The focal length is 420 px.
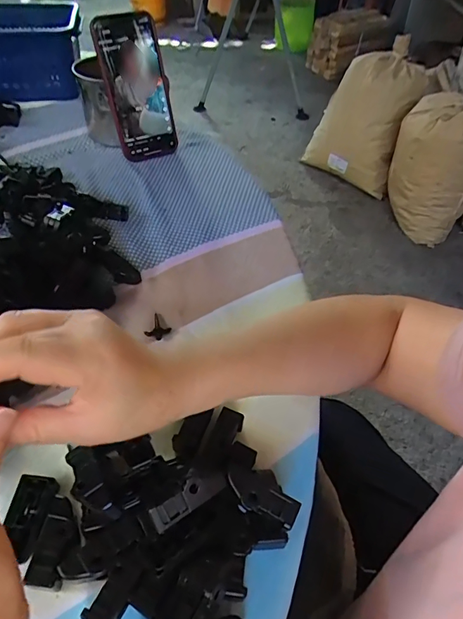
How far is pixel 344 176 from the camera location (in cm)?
192.2

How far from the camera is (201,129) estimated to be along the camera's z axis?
8.924 feet

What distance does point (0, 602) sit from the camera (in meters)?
0.17

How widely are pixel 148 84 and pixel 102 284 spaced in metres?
0.30

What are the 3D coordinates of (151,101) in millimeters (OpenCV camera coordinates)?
(-105, -271, 555)

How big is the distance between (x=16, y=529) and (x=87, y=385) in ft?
0.40

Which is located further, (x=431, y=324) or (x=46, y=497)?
(x=431, y=324)

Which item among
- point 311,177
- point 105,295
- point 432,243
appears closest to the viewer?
point 105,295

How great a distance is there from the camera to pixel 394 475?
1.792 ft

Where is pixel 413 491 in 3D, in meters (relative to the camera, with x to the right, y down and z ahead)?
(0.228, 0.228, 0.526)

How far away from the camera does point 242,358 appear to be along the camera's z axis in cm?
29.1

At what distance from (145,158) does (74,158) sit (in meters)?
0.10

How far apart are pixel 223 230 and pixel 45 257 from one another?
192mm

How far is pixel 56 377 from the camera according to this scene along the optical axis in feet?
0.64

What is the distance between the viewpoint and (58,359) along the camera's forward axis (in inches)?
7.62

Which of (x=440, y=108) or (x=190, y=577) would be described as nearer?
(x=190, y=577)

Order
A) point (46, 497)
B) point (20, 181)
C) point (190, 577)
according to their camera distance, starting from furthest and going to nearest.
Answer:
point (20, 181) > point (46, 497) > point (190, 577)

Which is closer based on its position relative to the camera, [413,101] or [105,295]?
[105,295]

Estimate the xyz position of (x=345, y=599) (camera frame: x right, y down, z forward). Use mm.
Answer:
(116, 293, 425)

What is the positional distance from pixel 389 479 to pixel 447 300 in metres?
1.17

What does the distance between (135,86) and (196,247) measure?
24.8 centimetres

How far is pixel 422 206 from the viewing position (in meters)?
1.67

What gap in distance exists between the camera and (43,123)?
63.6 cm
